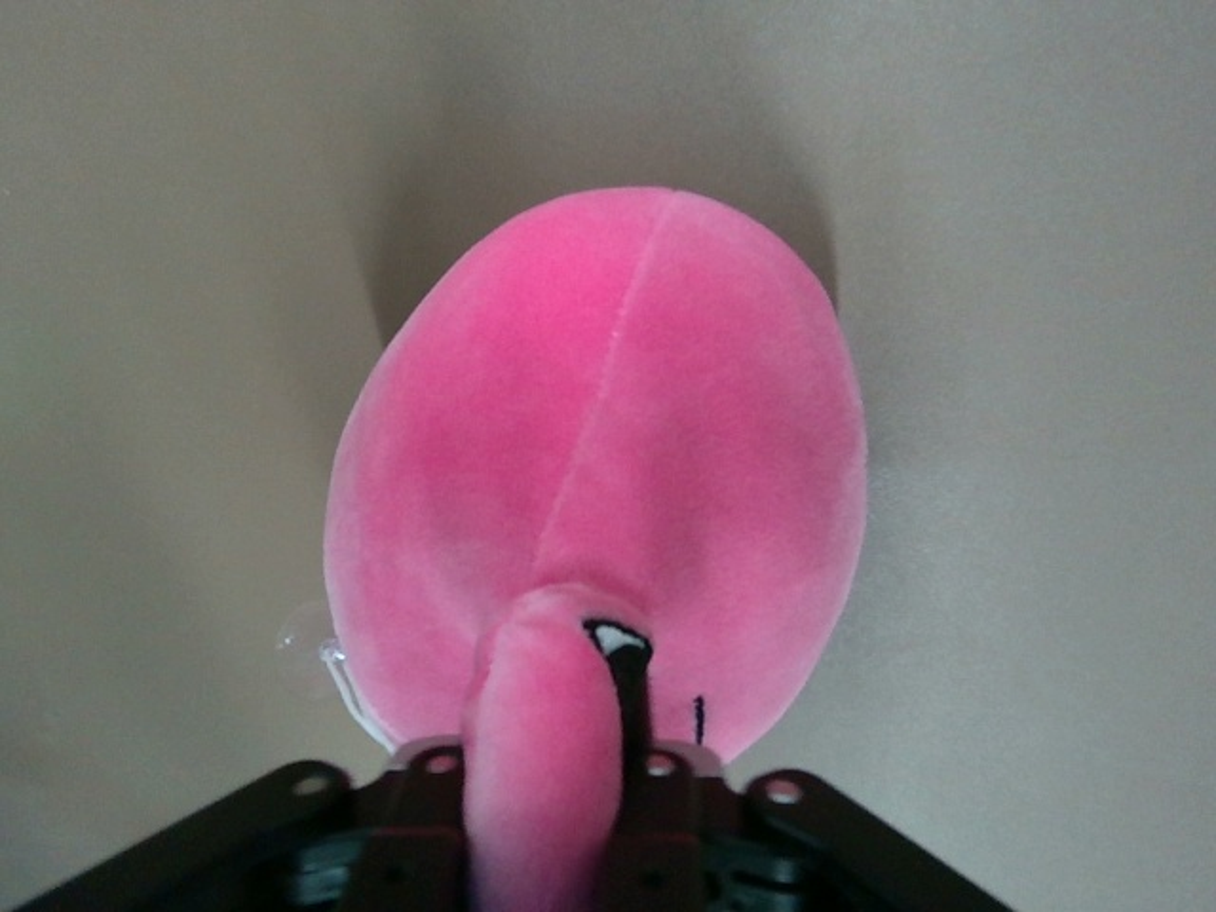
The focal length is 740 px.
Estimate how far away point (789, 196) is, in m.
0.21
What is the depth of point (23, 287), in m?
0.29
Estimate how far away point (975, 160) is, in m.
0.20
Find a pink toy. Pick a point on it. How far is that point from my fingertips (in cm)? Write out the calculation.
Where the fingertips would meet: at (567, 742), depth ≈ 16.4 cm
Pink toy: at (610, 432), depth ≈ 15.0 cm
Ahead = object depth − fingertip depth = 15.0 − 16.4 = -1.4 cm
Right of the fingertips ≈ 1.0 cm
Down from the fingertips ≈ -6.9 cm
Total distance = √(ahead² + right² + down²) = √((-1.4)² + 1.0² + (-6.9)²) = 7.1 cm
